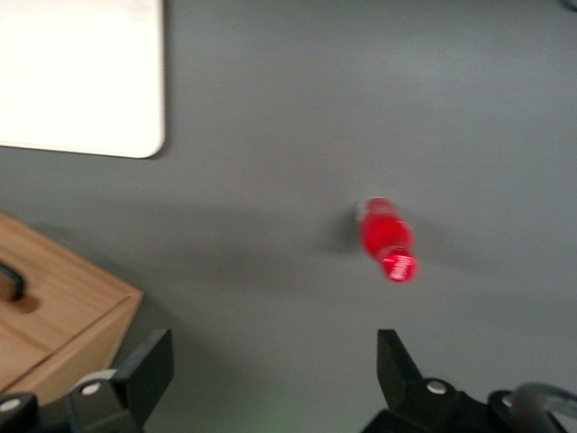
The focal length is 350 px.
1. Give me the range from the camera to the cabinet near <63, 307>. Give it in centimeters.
44.9 centimeters
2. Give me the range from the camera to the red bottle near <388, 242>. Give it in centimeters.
33.2 centimeters
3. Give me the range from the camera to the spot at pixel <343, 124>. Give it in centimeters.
45.8 centimeters
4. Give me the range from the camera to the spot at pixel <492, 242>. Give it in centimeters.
47.8 centimeters
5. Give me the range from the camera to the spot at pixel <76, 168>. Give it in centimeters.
51.0 centimeters
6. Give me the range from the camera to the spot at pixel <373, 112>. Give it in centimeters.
45.0 centimeters
